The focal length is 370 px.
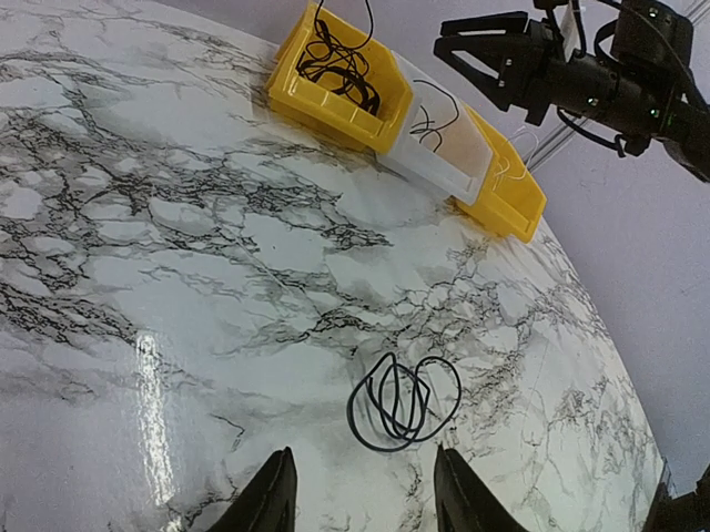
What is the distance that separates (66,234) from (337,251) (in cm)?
16.8

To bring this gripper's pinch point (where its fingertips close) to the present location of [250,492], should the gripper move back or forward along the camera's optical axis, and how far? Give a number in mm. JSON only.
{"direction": "back", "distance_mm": 24}

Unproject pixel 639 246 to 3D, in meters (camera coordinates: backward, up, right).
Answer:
(-0.615, 0.054, 0.562)

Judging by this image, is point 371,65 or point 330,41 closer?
point 330,41

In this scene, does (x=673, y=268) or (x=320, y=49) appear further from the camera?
(x=673, y=268)

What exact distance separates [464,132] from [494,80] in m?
0.161

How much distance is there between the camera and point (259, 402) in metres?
0.158

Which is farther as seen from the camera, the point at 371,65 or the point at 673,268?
the point at 673,268

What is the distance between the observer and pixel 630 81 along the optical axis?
0.744 feet

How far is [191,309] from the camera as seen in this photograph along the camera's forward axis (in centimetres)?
16.4

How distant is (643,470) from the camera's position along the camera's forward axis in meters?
0.394

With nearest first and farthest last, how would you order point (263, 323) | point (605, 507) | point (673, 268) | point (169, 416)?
point (169, 416) < point (263, 323) < point (605, 507) < point (673, 268)

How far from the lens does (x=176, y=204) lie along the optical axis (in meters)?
0.191

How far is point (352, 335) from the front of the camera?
217mm

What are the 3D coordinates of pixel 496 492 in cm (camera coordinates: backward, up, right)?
(-21.0, -14.6, 9.0)

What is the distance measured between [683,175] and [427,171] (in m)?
0.623

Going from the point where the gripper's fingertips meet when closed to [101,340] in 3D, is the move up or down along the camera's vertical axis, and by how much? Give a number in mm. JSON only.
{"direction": "up", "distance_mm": 25}

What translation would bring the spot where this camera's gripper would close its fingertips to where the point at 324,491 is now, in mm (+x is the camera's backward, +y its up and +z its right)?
(-57, -46, -18)

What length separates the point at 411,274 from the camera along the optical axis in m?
0.291

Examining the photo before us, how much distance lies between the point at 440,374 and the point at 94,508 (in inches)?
8.46

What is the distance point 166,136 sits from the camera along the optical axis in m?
0.214

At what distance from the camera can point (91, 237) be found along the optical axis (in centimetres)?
14.7

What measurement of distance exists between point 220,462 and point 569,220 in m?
0.826

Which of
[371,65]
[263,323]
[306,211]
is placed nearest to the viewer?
[263,323]

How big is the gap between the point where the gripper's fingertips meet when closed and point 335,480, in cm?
7.9

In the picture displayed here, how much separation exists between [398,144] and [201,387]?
0.272 metres

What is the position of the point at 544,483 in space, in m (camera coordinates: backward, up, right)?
(-0.244, -0.169, 0.146)
